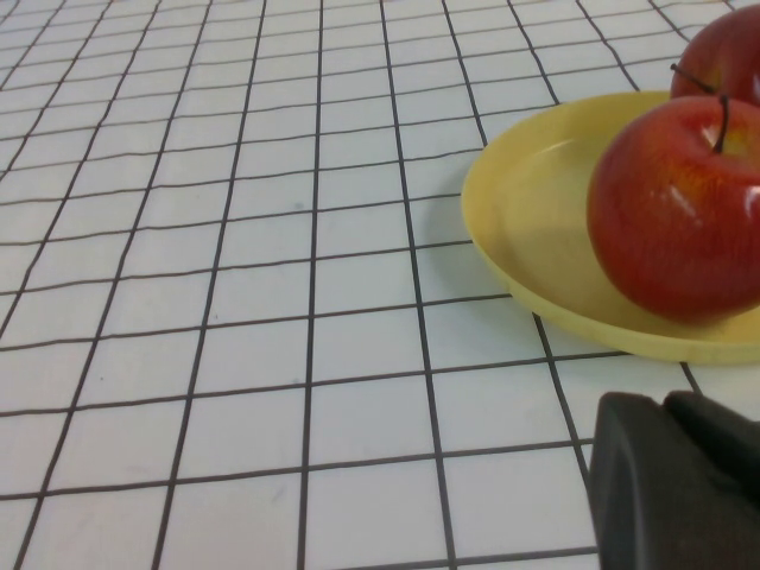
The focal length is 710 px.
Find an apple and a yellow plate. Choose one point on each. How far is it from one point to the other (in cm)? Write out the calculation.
Apple: at (673, 189), depth ≈ 24.1 cm
Yellow plate: at (524, 195), depth ≈ 35.6 cm
Offset across the image ≈ 2.9 cm
Depth offset = 35.6 - 24.1 = 11.5 cm
Total distance = √(offset across the image² + depth offset²) = √(2.9² + 11.5²) = 11.9 cm
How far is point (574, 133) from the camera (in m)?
0.381
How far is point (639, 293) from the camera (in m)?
0.267
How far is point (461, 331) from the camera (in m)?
0.297
